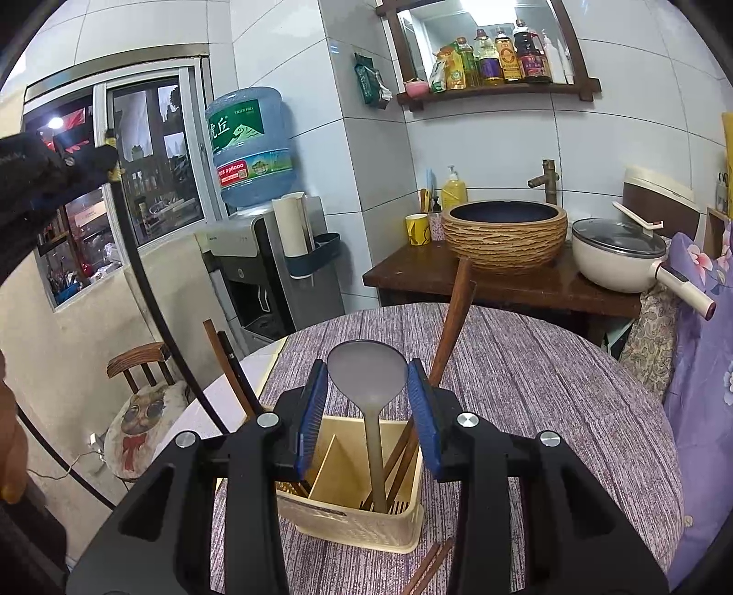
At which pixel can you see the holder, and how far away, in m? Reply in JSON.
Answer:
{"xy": [352, 517], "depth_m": 0.131}

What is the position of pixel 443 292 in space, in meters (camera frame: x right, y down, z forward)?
(0.196, -0.007, 0.715)

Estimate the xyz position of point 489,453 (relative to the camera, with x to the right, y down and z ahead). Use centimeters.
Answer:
(3.3, 4.3, 6.2)

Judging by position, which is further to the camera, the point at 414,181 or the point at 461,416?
the point at 414,181

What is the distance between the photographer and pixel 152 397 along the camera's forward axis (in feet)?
1.969

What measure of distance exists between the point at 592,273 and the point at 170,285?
123.6 cm

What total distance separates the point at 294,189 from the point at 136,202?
58.4cm

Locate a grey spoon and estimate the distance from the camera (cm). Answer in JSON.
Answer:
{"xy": [369, 380], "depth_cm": 12.0}

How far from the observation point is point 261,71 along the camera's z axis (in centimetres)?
74.5

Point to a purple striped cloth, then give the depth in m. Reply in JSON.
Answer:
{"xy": [526, 366], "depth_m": 0.383}

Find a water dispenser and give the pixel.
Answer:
(257, 256)

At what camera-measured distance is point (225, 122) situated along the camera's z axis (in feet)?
2.075

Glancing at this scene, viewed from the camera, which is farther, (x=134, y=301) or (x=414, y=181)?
(x=414, y=181)

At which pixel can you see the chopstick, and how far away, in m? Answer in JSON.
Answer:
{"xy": [227, 368], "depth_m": 0.195}

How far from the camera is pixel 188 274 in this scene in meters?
0.852

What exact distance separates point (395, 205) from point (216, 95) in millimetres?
859

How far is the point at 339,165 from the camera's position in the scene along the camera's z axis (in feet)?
2.595

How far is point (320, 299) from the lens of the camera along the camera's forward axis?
0.949 m

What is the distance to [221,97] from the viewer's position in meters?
0.603

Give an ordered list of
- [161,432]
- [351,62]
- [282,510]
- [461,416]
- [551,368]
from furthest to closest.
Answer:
[351,62]
[161,432]
[551,368]
[282,510]
[461,416]

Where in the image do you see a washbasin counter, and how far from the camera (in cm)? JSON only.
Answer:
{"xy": [504, 274], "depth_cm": 66.8}

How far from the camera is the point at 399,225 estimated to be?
3.304 feet

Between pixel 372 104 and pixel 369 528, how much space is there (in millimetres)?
987
